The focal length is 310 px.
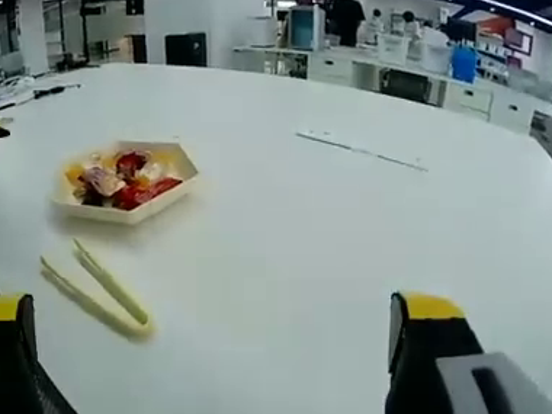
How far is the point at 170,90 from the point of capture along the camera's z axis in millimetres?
929

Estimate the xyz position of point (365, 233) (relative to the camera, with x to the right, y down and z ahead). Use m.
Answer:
(0.109, 0.033, 0.362)

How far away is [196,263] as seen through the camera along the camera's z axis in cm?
29.8

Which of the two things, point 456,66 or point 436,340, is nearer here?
point 436,340

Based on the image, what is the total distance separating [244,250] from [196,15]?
3.091 metres

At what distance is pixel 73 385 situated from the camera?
16.3 cm

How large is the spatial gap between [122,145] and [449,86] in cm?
234.5

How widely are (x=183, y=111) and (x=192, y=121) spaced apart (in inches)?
3.60

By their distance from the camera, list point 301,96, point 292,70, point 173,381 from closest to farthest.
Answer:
point 173,381 < point 301,96 < point 292,70

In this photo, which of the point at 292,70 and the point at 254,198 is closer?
the point at 254,198

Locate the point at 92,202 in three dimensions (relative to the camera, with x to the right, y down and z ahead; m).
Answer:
(-0.231, 0.000, 0.339)

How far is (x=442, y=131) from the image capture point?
73.8cm

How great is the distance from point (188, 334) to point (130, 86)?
3.499ft

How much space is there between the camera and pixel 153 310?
0.242m

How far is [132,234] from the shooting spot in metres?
0.322

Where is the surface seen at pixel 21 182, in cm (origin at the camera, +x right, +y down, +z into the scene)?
(-41.6, -2.7, 37.7)

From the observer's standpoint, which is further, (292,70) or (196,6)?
(292,70)

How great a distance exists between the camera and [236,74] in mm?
1213

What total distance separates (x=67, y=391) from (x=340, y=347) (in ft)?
0.698

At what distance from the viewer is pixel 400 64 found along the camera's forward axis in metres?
2.103

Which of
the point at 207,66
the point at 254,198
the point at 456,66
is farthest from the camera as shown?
the point at 207,66

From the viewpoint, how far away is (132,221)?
1.046 feet

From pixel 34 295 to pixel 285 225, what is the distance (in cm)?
28.7
